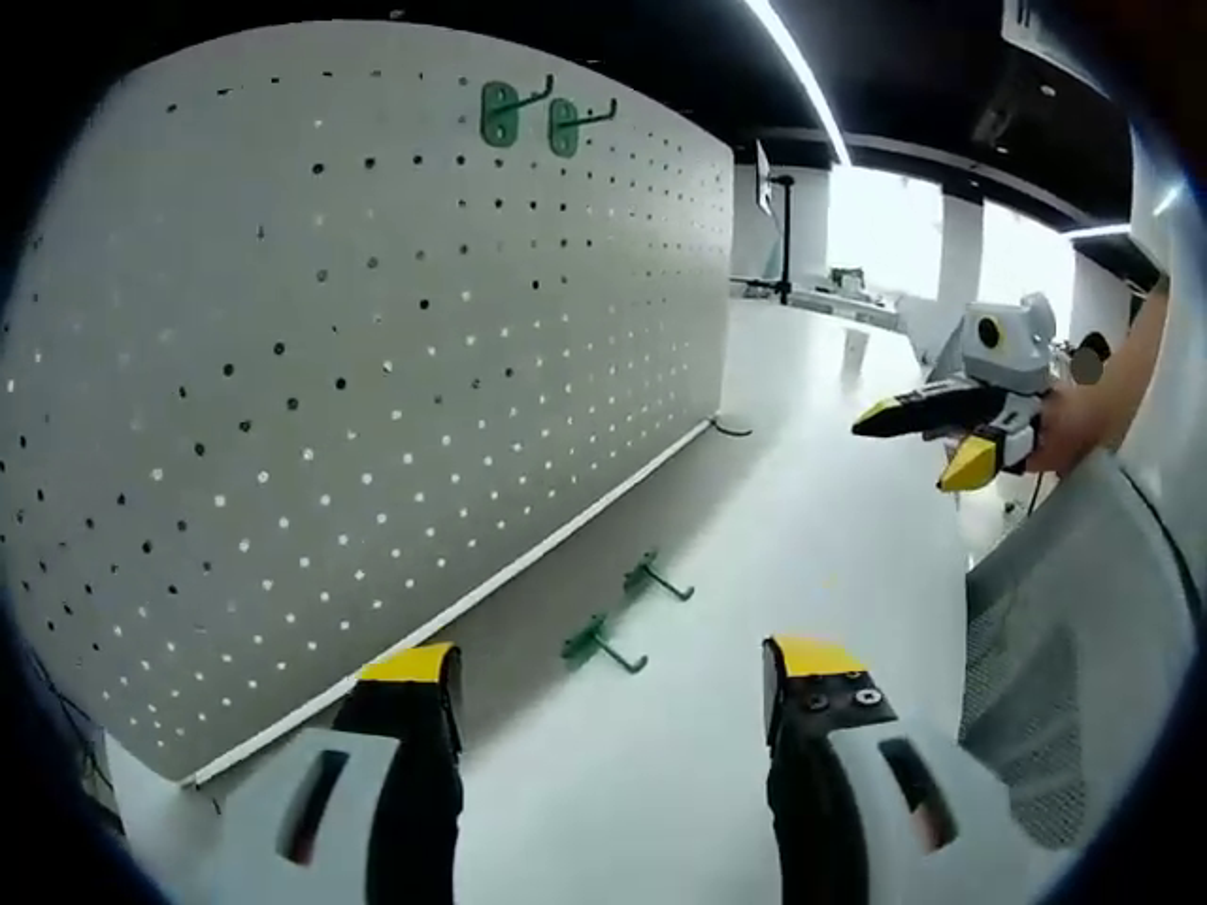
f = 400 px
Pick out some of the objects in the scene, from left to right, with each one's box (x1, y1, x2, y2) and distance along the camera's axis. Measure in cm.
- green pegboard hook: [549, 98, 619, 158]; 18.7 cm
- green pegboard hook: [562, 615, 649, 675]; 23.7 cm
- green pegboard hook: [624, 551, 694, 601]; 28.8 cm

